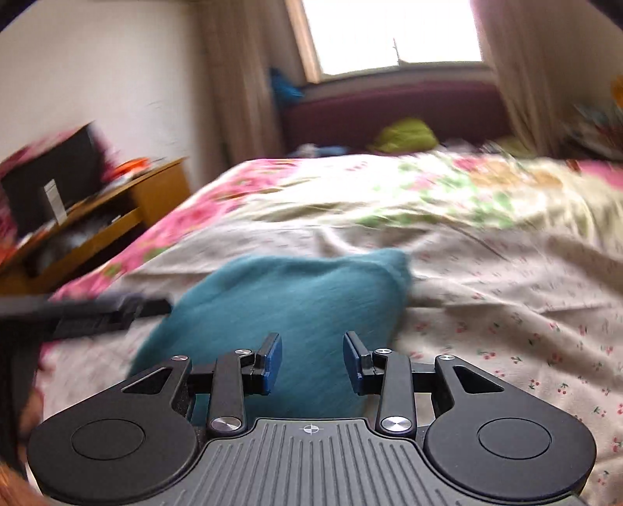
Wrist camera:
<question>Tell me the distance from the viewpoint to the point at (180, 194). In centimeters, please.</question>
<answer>133.4</answer>
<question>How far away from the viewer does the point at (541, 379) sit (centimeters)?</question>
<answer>19.2</answer>
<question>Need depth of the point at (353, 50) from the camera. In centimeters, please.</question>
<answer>173.4</answer>
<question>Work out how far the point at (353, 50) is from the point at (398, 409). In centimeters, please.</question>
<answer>240.0</answer>
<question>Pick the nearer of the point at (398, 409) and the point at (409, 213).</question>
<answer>point at (398, 409)</answer>
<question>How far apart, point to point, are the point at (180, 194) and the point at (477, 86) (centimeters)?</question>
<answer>185.9</answer>
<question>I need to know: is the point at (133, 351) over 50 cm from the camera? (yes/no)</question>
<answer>No</answer>
